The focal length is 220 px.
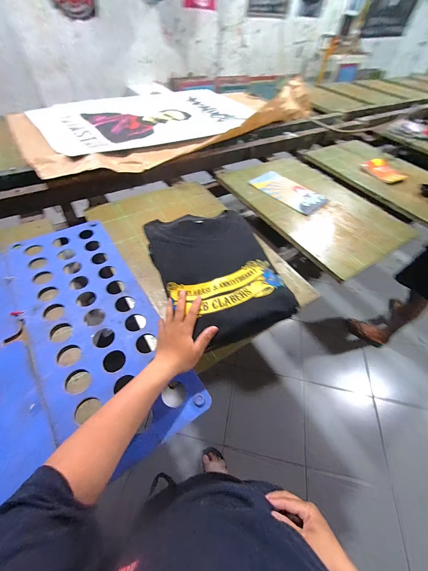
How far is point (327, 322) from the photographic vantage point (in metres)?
1.53

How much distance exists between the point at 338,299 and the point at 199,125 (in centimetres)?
144.1

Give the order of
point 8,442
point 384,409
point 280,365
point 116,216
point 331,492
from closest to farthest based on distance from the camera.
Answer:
point 8,442
point 116,216
point 331,492
point 384,409
point 280,365

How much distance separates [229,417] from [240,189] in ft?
4.19

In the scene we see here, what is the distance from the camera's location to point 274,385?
1309 millimetres

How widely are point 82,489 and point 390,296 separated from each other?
6.551ft

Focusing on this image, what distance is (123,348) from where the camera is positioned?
0.42m

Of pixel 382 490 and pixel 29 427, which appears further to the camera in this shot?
pixel 382 490

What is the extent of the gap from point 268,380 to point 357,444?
498 millimetres

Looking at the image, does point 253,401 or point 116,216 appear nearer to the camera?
point 116,216

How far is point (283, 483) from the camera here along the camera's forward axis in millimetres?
1121

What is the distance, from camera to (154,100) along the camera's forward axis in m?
1.31

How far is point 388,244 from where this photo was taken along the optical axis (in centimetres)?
67.0

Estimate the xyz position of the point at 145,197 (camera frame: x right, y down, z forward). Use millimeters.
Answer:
(-219, -283, 720)

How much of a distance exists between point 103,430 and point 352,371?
1583 mm

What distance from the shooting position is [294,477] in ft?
3.62

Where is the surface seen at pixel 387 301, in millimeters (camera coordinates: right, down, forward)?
(1278, 120, 1653)

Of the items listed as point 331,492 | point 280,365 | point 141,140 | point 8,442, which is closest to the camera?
point 8,442

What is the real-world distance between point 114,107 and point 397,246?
57.74 inches

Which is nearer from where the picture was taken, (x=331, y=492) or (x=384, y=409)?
(x=331, y=492)

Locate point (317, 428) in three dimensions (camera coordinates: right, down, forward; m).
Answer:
(0.531, 0.738, 1.158)

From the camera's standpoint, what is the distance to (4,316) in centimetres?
43.6

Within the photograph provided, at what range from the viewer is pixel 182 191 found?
0.76 meters
